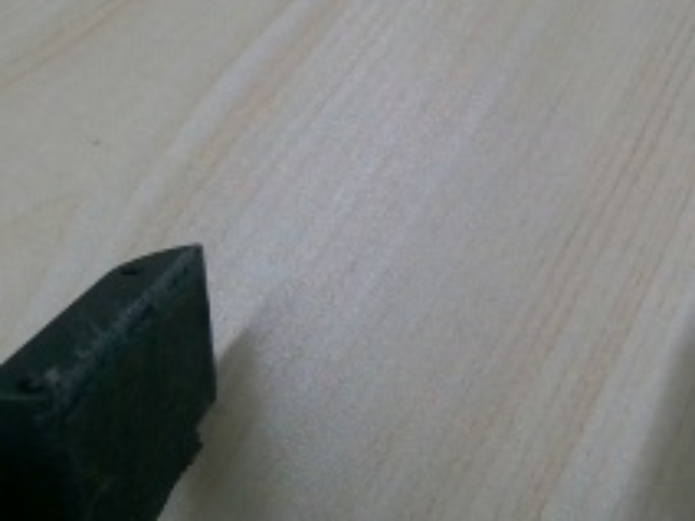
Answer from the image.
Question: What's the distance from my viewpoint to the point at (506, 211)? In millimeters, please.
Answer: I'd say 116mm.

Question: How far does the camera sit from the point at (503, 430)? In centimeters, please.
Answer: Looks like 10.0cm.

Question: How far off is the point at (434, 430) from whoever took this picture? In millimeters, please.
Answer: It's 101mm away.

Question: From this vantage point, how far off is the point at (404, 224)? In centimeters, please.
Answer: Roughly 11.6cm.

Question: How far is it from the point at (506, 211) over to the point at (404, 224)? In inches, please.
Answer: They're about 0.7in apart.

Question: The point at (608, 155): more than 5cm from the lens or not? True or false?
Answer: True

